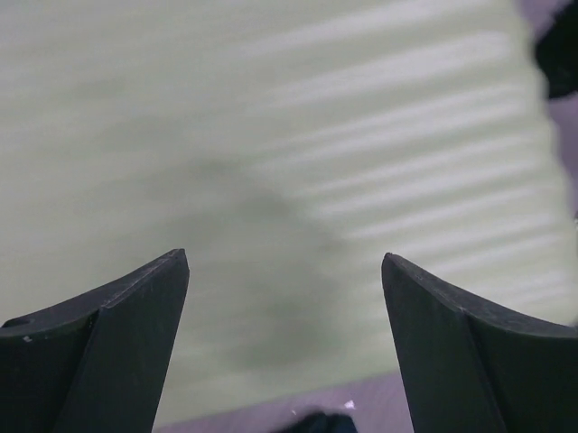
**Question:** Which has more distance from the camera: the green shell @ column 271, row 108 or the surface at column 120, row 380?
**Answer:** That would be the green shell @ column 271, row 108.

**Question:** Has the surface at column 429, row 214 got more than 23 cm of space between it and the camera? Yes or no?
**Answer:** Yes

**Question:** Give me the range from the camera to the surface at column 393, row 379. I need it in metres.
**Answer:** It's roughly 0.438 m from the lens.

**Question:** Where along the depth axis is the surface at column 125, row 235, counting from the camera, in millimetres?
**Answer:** I'd estimate 443 mm.

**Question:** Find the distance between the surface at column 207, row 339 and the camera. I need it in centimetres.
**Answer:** Around 43.9 cm.

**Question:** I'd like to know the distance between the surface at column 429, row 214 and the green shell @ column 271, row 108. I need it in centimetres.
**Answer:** ~24.1 cm

